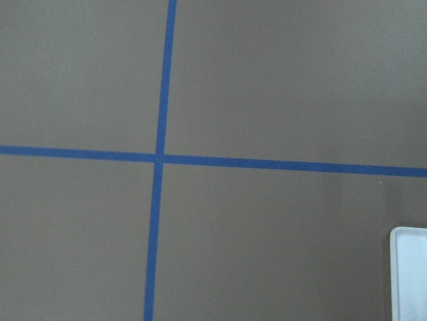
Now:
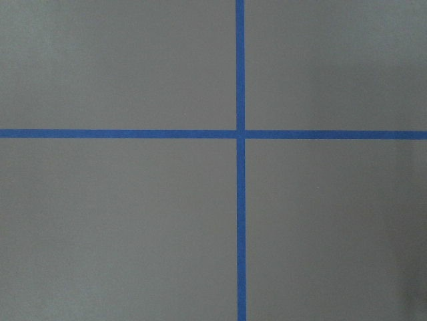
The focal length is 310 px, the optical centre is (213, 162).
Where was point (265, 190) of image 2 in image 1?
[179, 218]
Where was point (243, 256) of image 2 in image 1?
[150, 290]
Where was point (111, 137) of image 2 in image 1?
[29, 155]
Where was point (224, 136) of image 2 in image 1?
[142, 160]
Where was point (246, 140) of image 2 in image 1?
[164, 164]
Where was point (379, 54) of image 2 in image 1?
[305, 86]
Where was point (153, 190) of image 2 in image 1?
[64, 212]
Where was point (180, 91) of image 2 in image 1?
[103, 113]
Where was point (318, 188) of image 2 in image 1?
[236, 219]
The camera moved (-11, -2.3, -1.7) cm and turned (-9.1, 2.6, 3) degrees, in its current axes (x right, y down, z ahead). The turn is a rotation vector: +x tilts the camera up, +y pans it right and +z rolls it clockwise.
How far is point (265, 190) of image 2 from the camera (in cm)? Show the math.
Match in image 1: (179, 218)
Lens distortion: small
With the camera's turn undone = (179, 218) rotated by (9.1, -2.6, -3) degrees = (167, 170)
Parallax in x = 167 − 265 = -98 px
Pixels from centre = 167 − 213 = -46 px
Depth = (focal length × move right − pixels from centre × move ahead) / parallax = (310 × (-11) − (-46) × (-1.7)) / (-98) = (-3410 − 78.2) / (-98) = -3488.2 / (-98) = 35.6 cm
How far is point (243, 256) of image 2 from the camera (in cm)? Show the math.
Match in image 1: (150, 290)
Lens distortion: small
With the camera's turn undone = (150, 290) rotated by (9.1, -2.6, -3) degrees = (144, 240)
Parallax in x = 144 − 243 = -99 px
Pixels from centre = 144 − 213 = -69 px
Depth = (focal length × move right − pixels from centre × move ahead) / parallax = (310 × (-11) − (-69) × (-1.7)) / (-99) = (-3410 − 117.3) / (-99) = -3527.3 / (-99) = 35.6 cm
